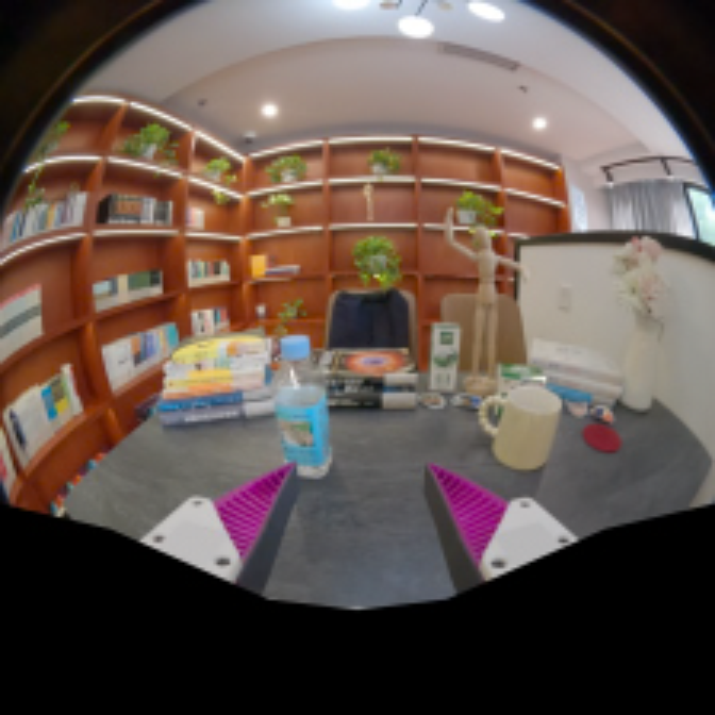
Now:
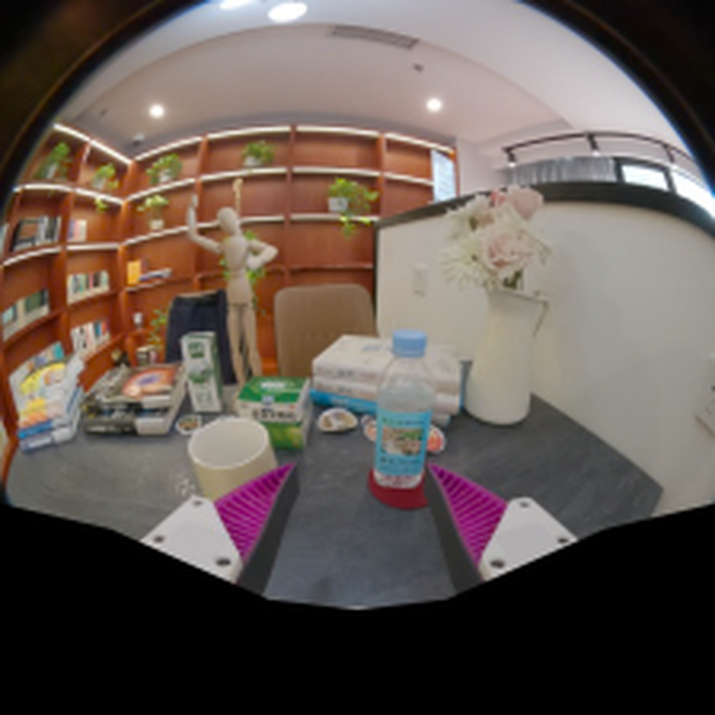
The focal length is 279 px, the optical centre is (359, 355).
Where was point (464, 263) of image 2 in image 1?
[628, 295]
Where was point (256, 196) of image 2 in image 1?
[387, 202]
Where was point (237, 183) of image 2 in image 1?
[368, 189]
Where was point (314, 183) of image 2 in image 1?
[440, 194]
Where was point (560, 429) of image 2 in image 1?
[665, 418]
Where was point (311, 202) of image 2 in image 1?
[439, 212]
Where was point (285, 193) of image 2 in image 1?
[415, 201]
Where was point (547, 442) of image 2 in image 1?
[660, 424]
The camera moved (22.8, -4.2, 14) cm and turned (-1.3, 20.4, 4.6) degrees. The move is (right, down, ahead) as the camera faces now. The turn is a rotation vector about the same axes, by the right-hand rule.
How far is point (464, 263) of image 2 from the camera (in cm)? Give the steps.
In image 1: (628, 295)
Lens distortion: too large to triangulate
Depth by eye ≈ 33.8 cm
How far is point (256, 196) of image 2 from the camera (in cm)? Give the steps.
In image 1: (387, 202)
Lens distortion: too large to triangulate
Depth by eye ≈ 195.4 cm
